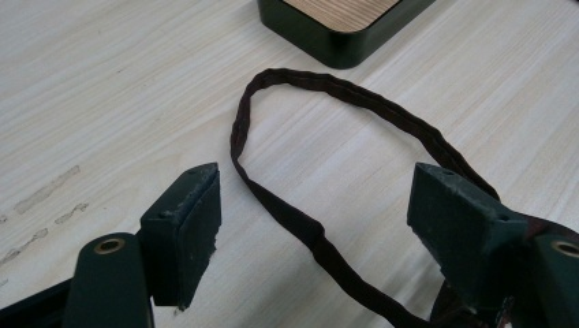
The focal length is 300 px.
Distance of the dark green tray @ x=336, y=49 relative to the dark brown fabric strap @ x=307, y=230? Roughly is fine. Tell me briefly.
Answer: Roughly 12 cm.
